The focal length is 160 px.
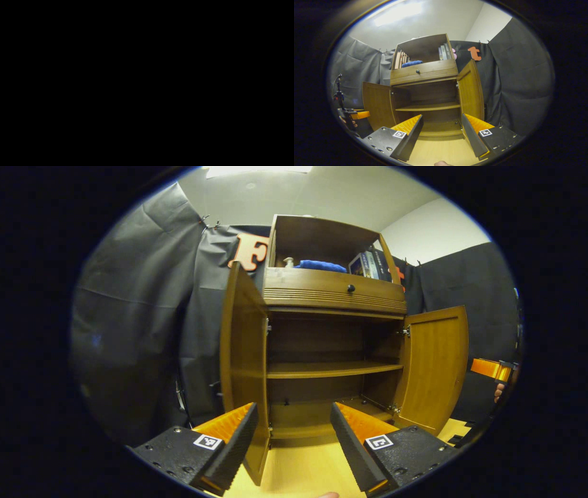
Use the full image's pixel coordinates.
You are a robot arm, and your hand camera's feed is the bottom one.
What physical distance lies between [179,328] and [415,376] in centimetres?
96.5

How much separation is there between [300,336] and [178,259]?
75.1cm

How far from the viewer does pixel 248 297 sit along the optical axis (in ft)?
0.734

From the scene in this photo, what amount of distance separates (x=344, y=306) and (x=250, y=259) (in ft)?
2.081

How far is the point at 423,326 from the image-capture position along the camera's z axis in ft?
1.277

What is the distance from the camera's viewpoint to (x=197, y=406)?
54.2cm

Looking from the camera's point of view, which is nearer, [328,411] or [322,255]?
[328,411]

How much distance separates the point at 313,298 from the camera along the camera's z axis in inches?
17.22

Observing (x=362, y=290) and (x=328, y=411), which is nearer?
(x=362, y=290)

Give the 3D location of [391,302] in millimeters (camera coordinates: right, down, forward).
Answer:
(358, -126, 470)

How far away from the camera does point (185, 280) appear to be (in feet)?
1.664

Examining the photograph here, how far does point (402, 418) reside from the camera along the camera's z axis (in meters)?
0.410

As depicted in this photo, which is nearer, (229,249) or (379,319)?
(379,319)

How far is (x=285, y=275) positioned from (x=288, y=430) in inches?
24.58

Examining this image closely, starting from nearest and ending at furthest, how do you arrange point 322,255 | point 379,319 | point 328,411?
point 379,319
point 328,411
point 322,255

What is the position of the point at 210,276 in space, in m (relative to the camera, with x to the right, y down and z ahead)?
(-0.412, -0.316, 0.635)

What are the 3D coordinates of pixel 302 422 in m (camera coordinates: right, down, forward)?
(0.035, 0.434, 0.547)

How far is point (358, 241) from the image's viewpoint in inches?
25.75

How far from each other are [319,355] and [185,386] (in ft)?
2.261

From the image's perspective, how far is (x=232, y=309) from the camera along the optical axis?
163 millimetres

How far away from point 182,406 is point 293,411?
0.552 m

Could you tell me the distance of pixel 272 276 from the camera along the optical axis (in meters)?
0.436

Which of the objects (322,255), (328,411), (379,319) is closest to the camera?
(379,319)
